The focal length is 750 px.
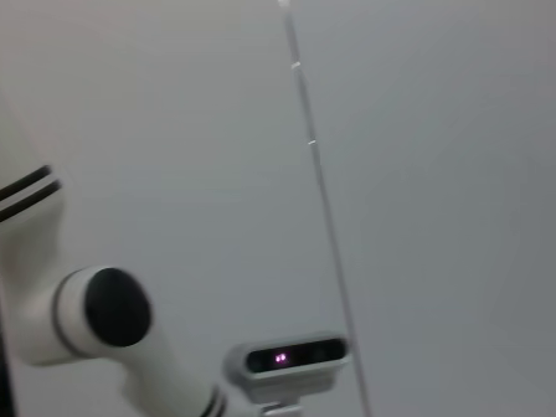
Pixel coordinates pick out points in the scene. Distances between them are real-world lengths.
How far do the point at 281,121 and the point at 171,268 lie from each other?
0.231m

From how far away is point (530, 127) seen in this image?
97.6 centimetres

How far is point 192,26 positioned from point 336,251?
0.336 meters

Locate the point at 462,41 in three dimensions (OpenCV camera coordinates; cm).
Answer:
(24.3, -22.0, 98.4)

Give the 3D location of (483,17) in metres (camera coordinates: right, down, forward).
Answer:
(0.271, -0.251, 0.987)

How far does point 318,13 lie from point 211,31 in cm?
14.0

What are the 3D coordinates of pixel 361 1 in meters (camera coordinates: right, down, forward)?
(0.109, -0.269, 0.984)

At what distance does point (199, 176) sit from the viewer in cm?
94.6

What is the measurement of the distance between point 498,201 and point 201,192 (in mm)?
383

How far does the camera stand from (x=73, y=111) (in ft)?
3.087

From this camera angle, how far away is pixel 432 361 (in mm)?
946

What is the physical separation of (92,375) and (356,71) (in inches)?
19.65

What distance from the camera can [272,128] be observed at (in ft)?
3.147

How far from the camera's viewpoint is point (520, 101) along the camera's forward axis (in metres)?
0.979

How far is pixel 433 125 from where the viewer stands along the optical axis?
3.194ft

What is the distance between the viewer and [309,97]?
96.9cm

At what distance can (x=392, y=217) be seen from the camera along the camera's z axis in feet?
3.150

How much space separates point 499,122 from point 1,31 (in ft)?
2.066
